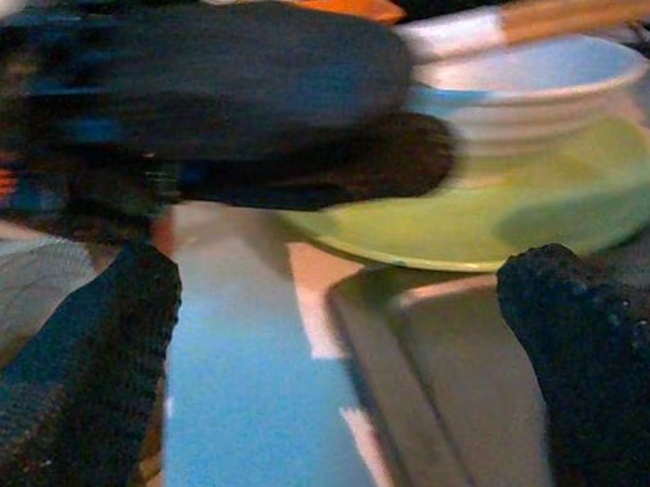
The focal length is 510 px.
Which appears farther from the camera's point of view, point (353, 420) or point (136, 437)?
point (353, 420)

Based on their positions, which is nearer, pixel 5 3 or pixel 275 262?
pixel 5 3

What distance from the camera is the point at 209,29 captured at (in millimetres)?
84

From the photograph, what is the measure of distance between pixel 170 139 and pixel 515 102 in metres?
0.15

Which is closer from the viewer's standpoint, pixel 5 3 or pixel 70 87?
pixel 70 87

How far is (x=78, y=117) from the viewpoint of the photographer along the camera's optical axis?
9.0 centimetres

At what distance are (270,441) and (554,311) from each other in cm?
10.3

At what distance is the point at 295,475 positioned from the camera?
0.14 m

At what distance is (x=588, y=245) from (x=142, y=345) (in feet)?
0.59

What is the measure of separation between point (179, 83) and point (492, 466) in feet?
0.41

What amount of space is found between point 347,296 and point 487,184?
9.7 centimetres

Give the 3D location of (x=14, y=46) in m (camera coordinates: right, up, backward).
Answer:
(-0.063, 0.040, -0.097)

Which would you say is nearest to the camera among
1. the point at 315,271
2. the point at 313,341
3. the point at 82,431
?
the point at 82,431

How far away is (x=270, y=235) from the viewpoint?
250mm

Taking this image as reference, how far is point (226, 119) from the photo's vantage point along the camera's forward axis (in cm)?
8.1

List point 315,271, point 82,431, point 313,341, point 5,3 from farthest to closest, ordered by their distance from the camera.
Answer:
point 315,271 → point 313,341 → point 5,3 → point 82,431

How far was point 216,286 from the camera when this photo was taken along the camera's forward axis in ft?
0.72

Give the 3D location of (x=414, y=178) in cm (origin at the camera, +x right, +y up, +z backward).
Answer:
(2.1, 1.6, -12.0)

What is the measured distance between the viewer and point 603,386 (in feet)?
0.24

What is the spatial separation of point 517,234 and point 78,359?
0.19 m

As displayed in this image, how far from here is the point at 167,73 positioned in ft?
0.27

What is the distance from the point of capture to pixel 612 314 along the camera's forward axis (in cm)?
7.1

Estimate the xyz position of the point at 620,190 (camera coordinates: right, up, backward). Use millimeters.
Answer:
(139, 25, -235)
